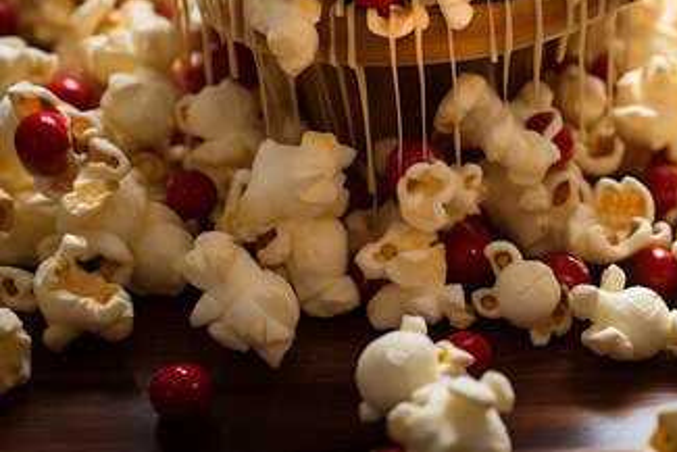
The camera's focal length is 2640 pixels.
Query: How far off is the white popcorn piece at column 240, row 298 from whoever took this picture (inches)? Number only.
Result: 22.8
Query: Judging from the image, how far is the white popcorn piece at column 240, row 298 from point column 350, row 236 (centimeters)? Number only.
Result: 3.7
